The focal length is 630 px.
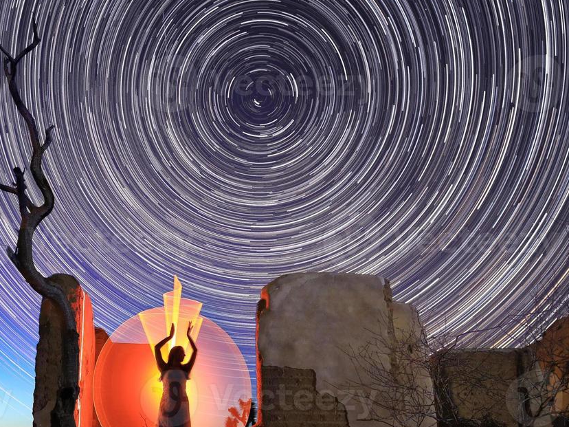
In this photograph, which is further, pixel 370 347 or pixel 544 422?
pixel 544 422

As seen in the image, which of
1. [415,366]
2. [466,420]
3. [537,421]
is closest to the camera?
[466,420]

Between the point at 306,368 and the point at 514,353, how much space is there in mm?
7000

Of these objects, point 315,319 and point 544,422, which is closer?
point 315,319

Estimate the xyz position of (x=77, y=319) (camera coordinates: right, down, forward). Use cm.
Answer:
(-427, 220, 1253)

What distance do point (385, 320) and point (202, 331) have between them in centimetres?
677

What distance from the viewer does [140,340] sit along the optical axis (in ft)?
57.5

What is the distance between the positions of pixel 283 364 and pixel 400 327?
2.53 meters

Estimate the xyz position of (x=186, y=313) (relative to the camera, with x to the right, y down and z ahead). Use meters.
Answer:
(-2.60, 2.66, 16.34)

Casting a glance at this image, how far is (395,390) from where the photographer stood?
10.9 meters

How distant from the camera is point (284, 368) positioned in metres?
11.7

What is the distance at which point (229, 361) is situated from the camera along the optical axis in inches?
696

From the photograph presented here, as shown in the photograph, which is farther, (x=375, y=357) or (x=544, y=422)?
(x=544, y=422)

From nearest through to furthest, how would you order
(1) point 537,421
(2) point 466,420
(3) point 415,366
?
(2) point 466,420, (3) point 415,366, (1) point 537,421

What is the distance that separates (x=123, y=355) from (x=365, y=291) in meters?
8.11

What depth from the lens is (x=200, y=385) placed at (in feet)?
54.8

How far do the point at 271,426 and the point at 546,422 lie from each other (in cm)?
814

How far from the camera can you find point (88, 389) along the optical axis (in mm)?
13576

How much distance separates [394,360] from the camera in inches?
472

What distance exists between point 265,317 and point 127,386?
6.87 m

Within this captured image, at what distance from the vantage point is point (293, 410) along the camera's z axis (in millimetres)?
11334

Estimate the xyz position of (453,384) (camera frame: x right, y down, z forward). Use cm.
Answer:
(400, 409, 1519)

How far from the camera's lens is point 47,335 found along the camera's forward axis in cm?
1204
